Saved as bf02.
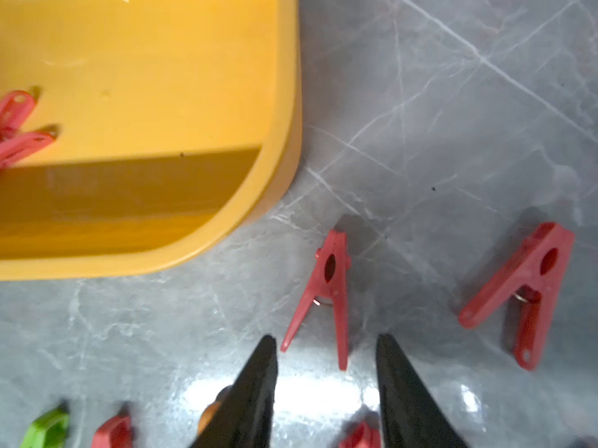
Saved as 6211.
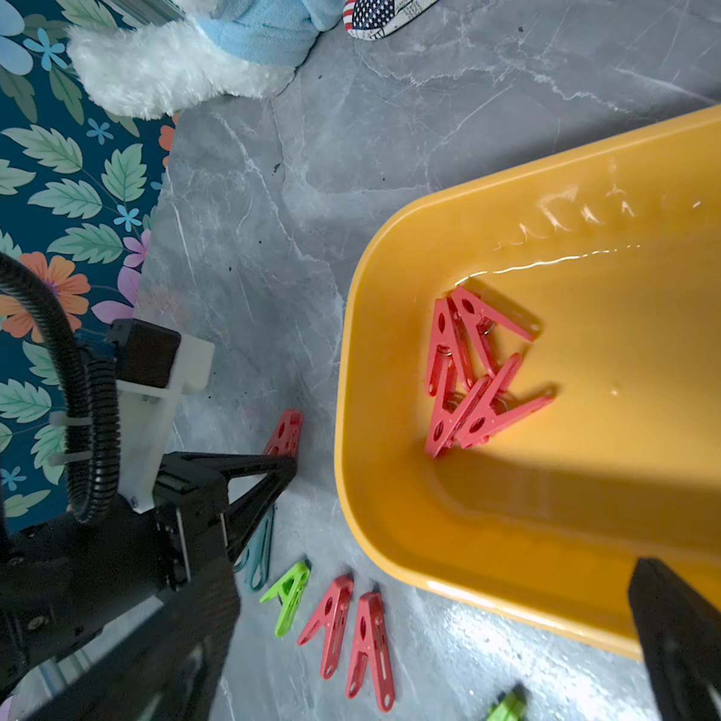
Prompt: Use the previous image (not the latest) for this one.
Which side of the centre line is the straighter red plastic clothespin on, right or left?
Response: left

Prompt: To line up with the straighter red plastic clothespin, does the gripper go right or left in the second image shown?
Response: right

